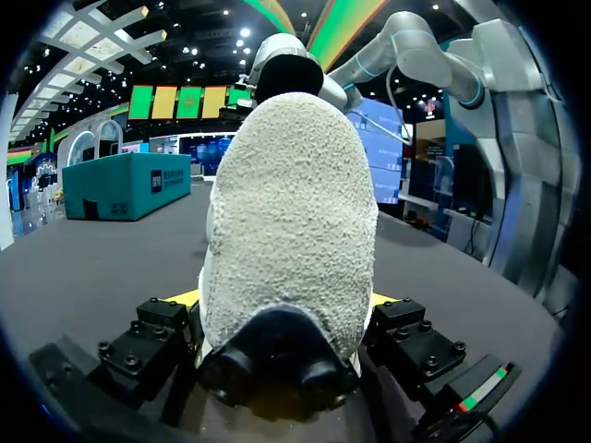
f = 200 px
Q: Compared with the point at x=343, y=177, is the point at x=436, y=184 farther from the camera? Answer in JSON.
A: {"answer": true}
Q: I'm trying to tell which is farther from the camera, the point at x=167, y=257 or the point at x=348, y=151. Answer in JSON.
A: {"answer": "point at x=167, y=257"}
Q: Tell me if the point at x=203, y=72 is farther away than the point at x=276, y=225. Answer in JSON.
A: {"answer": true}
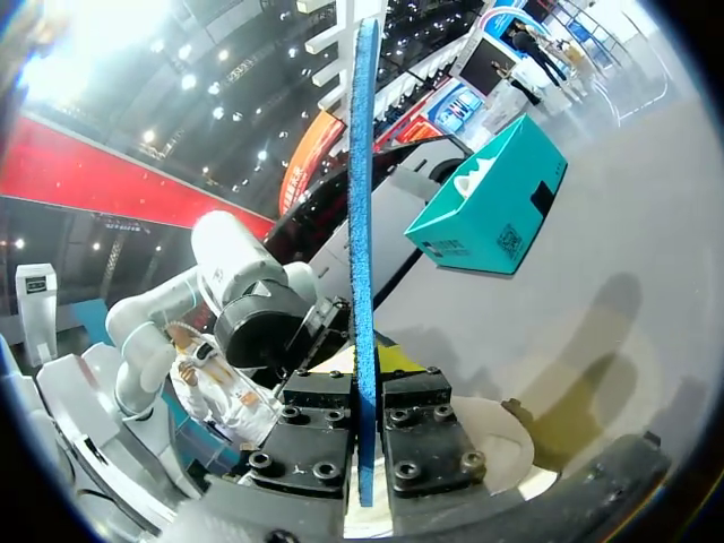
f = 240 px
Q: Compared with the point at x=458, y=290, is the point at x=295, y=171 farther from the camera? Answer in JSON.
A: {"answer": true}
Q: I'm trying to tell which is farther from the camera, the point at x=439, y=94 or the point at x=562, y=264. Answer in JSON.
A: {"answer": "point at x=439, y=94"}
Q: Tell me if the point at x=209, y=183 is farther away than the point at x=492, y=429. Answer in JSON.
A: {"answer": true}
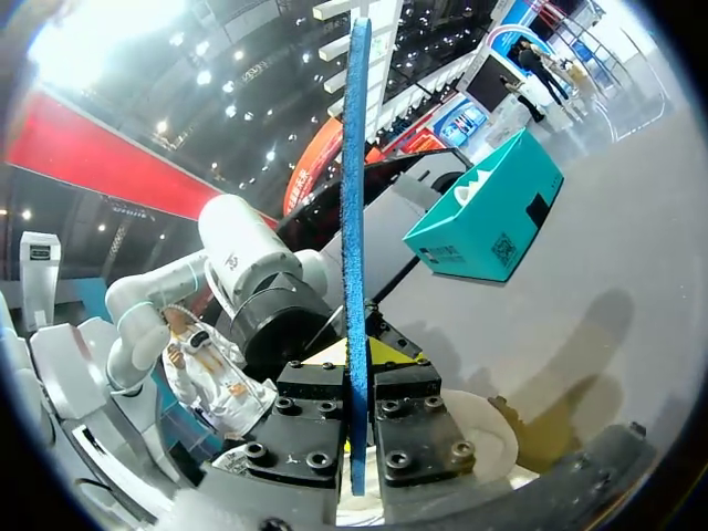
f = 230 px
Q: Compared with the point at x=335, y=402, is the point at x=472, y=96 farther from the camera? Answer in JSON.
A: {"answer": true}
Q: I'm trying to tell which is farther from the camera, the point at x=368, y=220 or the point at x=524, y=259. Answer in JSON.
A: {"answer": "point at x=368, y=220"}
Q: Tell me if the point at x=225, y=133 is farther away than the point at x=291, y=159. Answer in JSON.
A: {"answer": false}
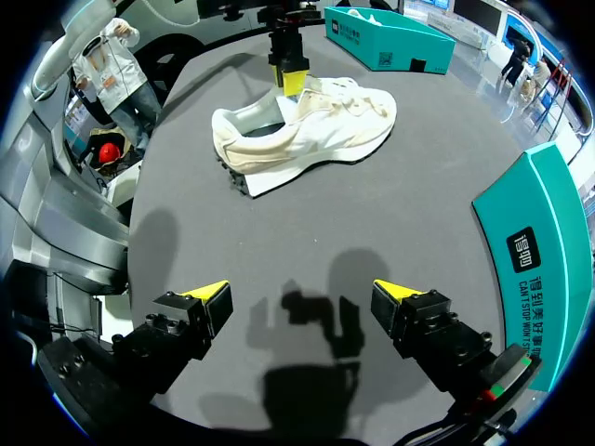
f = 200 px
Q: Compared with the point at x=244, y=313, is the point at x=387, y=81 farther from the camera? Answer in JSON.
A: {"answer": true}
